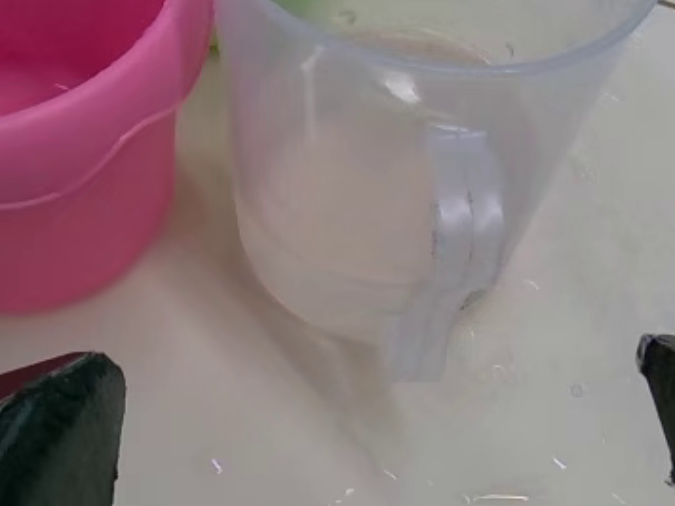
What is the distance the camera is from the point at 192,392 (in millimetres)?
190

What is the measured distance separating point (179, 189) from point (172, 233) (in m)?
0.015

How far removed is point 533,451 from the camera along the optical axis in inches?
7.43

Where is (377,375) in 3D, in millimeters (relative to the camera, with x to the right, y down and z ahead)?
(10, 33, 196)

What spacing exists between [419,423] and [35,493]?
0.446ft

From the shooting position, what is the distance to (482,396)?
19.6cm

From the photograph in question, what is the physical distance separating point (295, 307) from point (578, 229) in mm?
92

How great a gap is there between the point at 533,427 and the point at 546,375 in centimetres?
1.6

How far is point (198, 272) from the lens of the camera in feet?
0.677

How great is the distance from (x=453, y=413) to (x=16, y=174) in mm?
120

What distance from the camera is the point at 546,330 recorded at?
0.209 m

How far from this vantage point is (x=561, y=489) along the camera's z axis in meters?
0.184

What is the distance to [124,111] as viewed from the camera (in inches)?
5.54

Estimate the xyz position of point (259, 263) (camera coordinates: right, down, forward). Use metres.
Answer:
(-0.021, 0.003, 0.199)

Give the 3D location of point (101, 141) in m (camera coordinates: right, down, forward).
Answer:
(-0.045, -0.021, 0.141)

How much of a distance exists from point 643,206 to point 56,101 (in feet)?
0.592

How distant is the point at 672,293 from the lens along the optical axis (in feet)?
0.724

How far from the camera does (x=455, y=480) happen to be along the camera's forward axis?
0.602 feet
